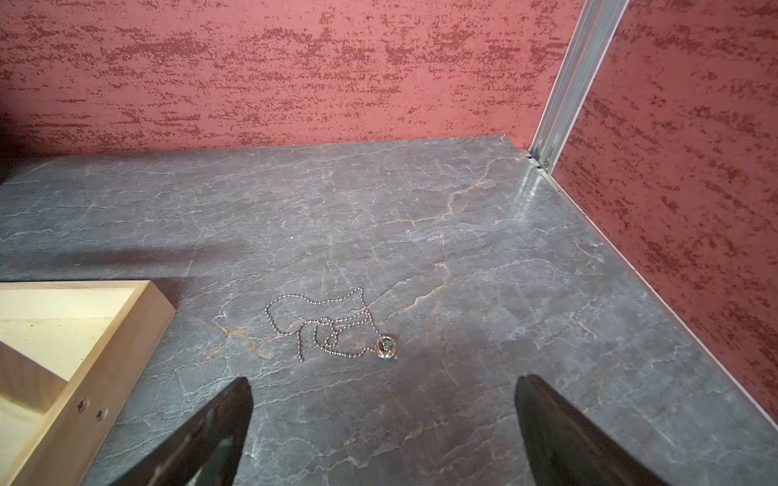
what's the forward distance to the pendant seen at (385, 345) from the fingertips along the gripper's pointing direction approx. 8.9cm
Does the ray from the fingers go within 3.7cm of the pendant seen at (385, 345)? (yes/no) no
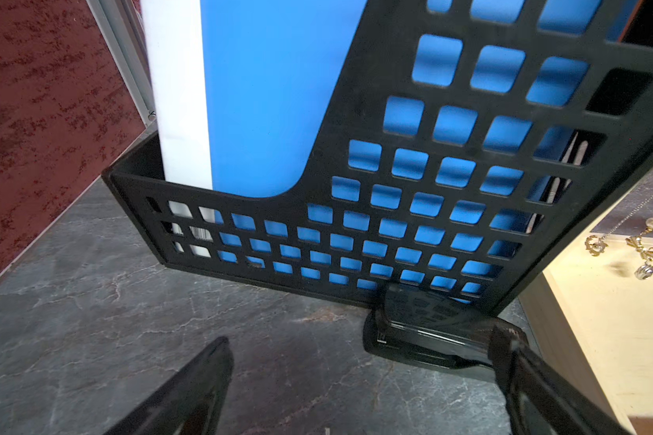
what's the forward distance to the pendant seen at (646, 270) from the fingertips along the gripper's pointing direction approx. 13.2cm
